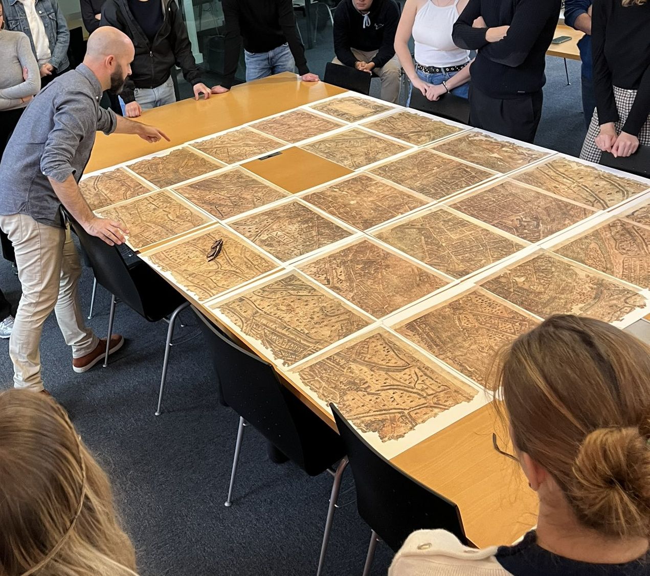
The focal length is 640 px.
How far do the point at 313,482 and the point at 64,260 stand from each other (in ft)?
4.60

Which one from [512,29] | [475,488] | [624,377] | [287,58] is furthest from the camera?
[287,58]

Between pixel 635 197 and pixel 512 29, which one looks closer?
pixel 635 197

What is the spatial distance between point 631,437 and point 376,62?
4036 millimetres

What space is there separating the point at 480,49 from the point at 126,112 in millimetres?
1900

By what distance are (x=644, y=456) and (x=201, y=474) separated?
6.03 feet

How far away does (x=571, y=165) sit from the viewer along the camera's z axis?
2.62 meters

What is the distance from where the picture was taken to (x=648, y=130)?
2.71 metres

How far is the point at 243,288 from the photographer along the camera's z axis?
2002mm

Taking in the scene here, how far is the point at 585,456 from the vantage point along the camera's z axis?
811mm

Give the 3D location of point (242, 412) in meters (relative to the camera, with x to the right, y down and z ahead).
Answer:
(-0.24, 0.37, 1.91)

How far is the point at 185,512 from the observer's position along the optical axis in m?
2.21

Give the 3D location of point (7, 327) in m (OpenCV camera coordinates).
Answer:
(-1.58, 0.19, 3.20)

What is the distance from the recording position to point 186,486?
7.59 feet

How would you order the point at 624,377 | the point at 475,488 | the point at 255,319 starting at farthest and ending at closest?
the point at 255,319 → the point at 475,488 → the point at 624,377

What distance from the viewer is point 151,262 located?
216cm

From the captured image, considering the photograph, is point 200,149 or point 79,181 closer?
point 79,181

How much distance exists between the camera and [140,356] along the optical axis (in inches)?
118

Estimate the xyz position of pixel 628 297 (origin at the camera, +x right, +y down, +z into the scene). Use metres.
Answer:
(0.85, 0.03, 1.81)

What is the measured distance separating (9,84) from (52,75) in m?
0.96

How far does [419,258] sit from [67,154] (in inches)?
50.1

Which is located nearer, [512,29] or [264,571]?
[264,571]

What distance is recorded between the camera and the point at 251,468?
2.36 m
